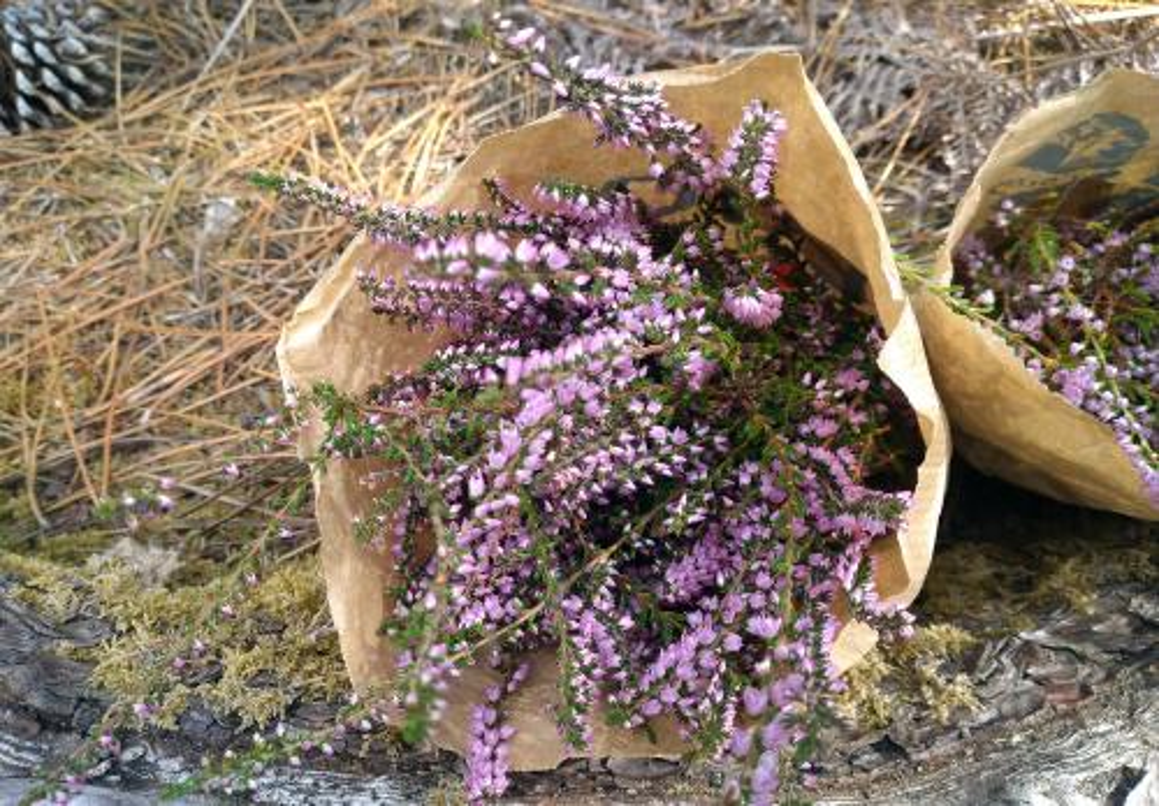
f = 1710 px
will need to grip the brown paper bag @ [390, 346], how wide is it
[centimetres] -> roughly 18.0 centimetres
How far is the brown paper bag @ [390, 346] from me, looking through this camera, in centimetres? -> roughly 45.8 centimetres
